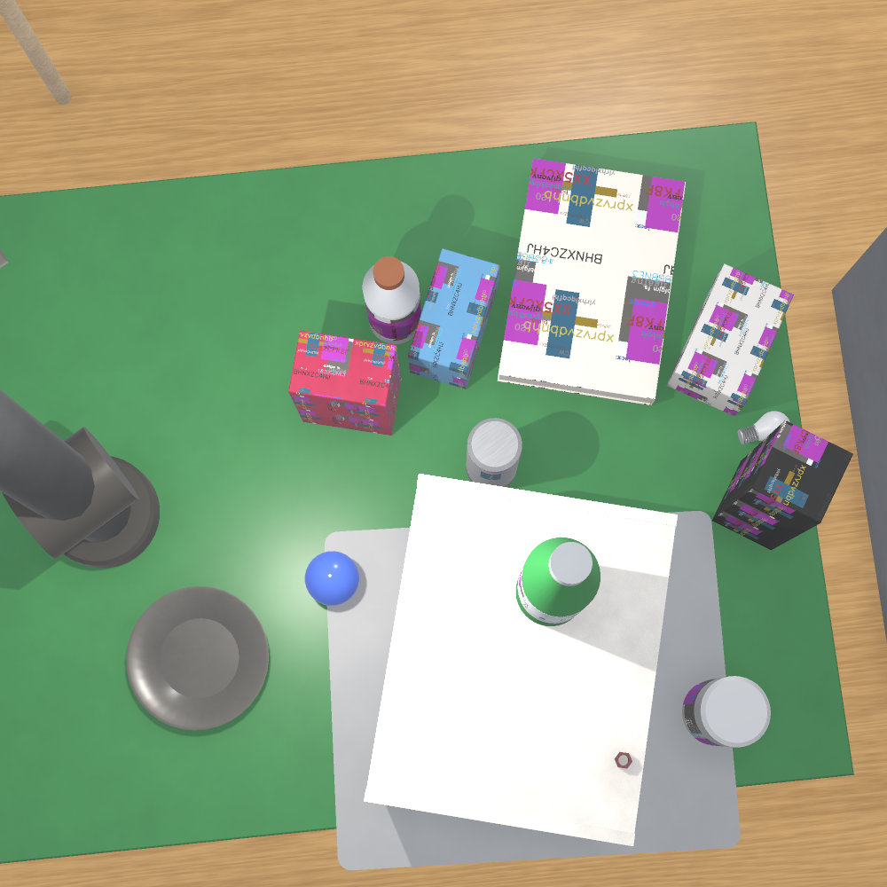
What's the distance from my viewpoint to the box seen at <782, 486>? I need it in feet. Reply in plain English.
=> Looks like 4.4 ft.
Estimate how far from the lens the bottle seen at <392, 300> is. I need it in feet. Reply in plain English.
=> It's 4.8 ft away.
Depth to the book seen at <592, 282>, please. I need it in feet. Reply in plain English.
=> Looks like 5.1 ft.
Camera distance of point <309, 333>? I need it in feet. Reply in plain English.
=> 4.7 ft from the camera.
Depth estimate for point <686, 718>, please. I need it in feet. Reply in plain English.
=> The depth is 4.9 ft.
What's the z-distance of point <747, 791> from the camera? I need it in feet. Reply in plain English.
=> Maybe 7.4 ft.
Please compare point <613, 767> and point <382, 638> and say which is nearer to the camera. Reply in plain English.
=> The nearer one is point <613, 767>.
Estimate depth: point <366, 739>. I need it in feet. Reply in plain English.
=> That's 4.9 ft.
